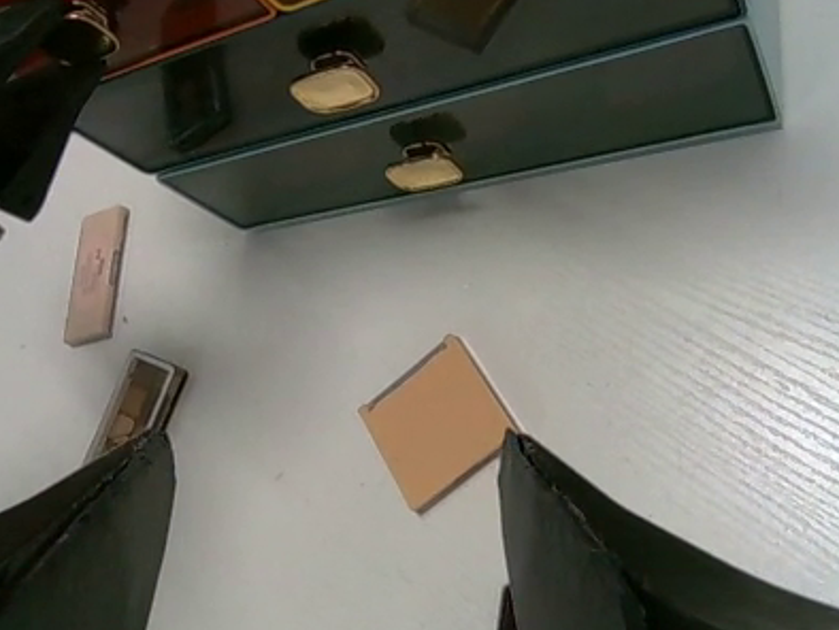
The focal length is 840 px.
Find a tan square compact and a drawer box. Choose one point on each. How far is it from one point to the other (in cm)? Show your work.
Tan square compact: pixel (439, 422), depth ~ 42.6 cm
Drawer box: pixel (497, 71), depth ~ 36.1 cm
Difference in the image plane ~ 15.8 cm
Depth difference = 42.6 - 36.1 = 6.5 cm
Straight-line distance = sqrt(difference in the image plane**2 + depth difference**2) = sqrt(15.8**2 + 6.5**2) = 17.1 cm
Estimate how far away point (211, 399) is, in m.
0.534
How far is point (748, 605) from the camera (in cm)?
7.6
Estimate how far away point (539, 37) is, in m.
0.337
